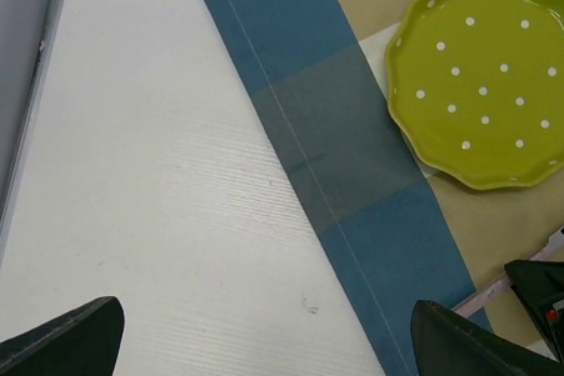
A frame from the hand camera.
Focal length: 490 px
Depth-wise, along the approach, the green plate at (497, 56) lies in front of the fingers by 32.5 centimetres.
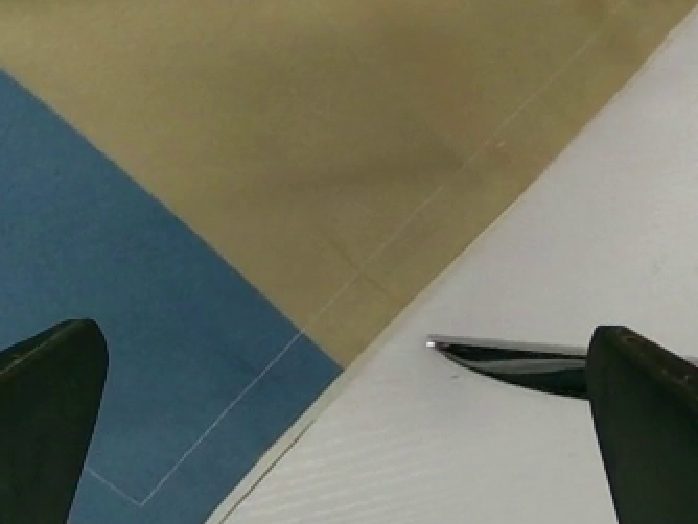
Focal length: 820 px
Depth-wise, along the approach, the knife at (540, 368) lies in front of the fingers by 6.9 centimetres.
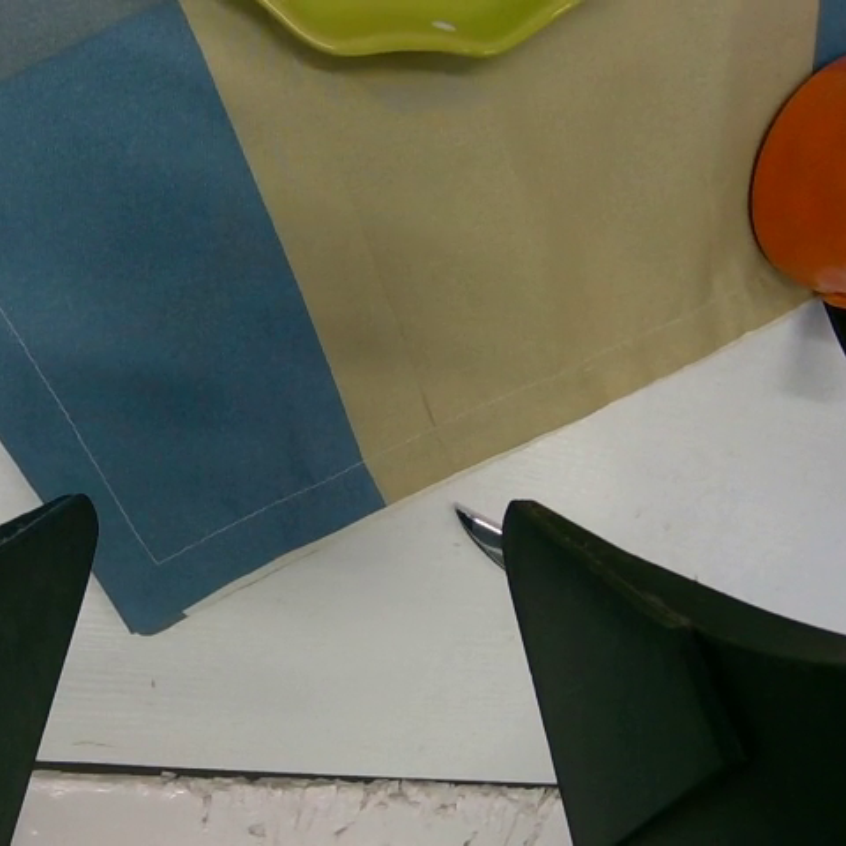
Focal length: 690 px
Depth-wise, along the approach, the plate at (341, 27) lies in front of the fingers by 12.1 centimetres.
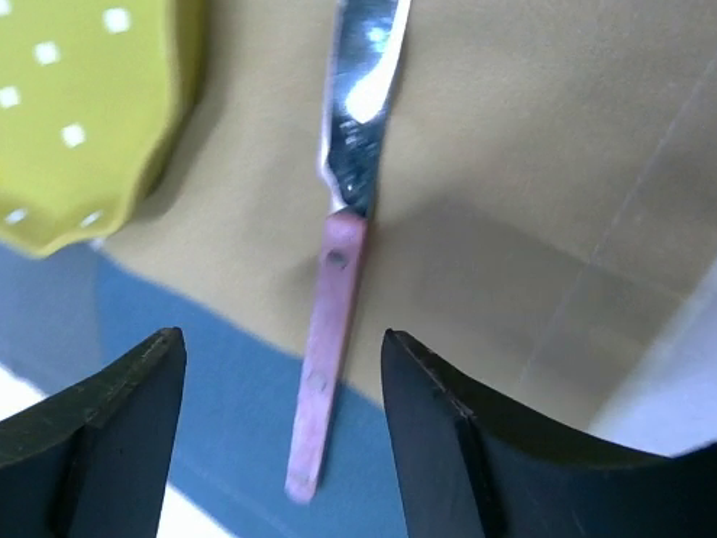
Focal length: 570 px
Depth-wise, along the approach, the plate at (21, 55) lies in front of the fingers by 10.2 centimetres.
